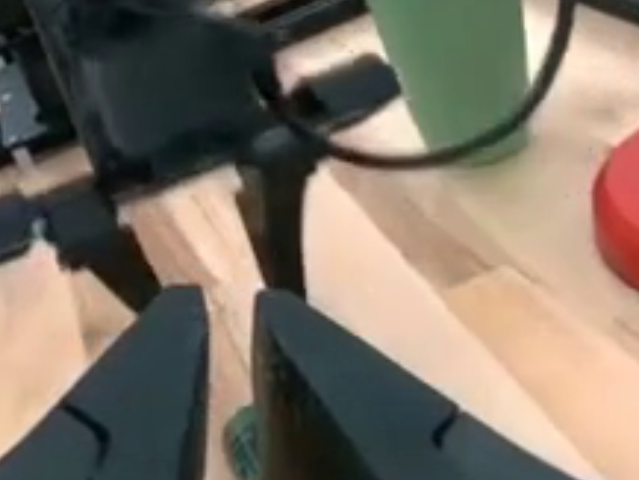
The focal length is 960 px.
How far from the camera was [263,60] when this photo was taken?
0.311m

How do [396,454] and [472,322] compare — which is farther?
[472,322]

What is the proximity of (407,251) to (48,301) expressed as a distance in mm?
219

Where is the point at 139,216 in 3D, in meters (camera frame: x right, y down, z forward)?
(-0.121, -0.016, 0.631)

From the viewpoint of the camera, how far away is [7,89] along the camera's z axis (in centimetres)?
81.6

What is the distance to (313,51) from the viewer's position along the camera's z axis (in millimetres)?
779

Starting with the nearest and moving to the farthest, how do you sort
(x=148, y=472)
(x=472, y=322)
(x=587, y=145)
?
1. (x=148, y=472)
2. (x=472, y=322)
3. (x=587, y=145)

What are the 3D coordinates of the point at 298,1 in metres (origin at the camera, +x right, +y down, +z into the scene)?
(-0.020, -0.213, 0.851)

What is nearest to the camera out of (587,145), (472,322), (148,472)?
(148,472)

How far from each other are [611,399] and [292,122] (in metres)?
0.167

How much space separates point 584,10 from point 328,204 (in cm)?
25.9

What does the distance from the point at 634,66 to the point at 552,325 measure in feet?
0.781

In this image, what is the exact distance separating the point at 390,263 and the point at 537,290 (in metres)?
0.079

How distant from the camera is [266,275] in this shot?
1.238 feet

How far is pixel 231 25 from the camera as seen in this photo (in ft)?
1.004

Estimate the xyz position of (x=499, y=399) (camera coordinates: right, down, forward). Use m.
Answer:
(0.071, 0.064, 0.418)

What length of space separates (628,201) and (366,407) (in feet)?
1.336

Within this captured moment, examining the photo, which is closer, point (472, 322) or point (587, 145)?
point (472, 322)

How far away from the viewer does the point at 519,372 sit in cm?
42.8

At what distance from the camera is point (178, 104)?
12.37 inches

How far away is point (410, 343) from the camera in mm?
461

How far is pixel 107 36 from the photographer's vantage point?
31.6 centimetres
